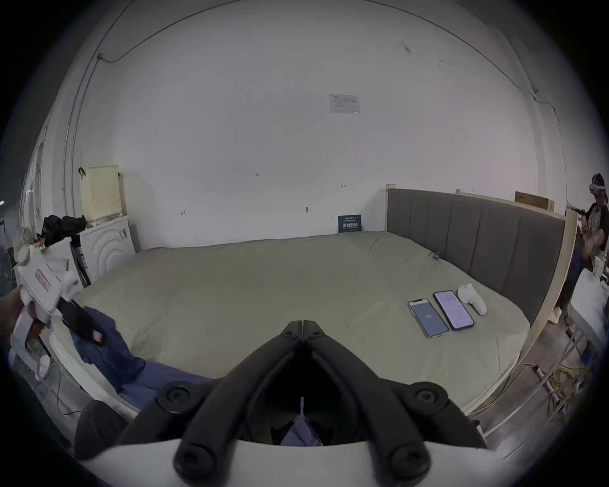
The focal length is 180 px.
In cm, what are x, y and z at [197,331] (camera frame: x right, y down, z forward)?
(-29.7, 24.3, 40.4)

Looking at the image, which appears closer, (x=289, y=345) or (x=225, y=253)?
(x=289, y=345)

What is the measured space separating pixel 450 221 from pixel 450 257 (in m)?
0.151

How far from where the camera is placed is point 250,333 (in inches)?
16.27

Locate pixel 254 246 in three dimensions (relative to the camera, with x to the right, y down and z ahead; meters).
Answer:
(-0.316, 0.016, 1.111)

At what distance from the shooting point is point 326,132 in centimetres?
109.9

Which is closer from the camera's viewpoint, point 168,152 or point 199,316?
point 199,316

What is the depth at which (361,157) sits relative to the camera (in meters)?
1.160

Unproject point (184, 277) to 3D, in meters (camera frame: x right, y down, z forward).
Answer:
(-0.561, 0.157, 0.714)

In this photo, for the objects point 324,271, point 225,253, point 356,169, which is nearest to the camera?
point 324,271

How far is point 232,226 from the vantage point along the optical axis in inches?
50.07

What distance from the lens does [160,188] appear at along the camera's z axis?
1146 millimetres

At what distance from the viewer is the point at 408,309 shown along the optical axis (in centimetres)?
43.7

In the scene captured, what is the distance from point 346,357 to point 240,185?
130.2 centimetres

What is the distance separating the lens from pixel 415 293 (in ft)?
1.618

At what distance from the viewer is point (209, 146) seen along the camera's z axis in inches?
42.68

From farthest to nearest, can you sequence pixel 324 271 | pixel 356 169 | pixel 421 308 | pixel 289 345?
1. pixel 356 169
2. pixel 324 271
3. pixel 421 308
4. pixel 289 345

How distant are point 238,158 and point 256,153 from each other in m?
0.135

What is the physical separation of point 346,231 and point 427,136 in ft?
3.579

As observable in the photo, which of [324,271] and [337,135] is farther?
[337,135]

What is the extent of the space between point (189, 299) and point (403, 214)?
1164mm

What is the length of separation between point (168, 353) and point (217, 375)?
162 mm

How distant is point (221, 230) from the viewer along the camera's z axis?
127.4cm
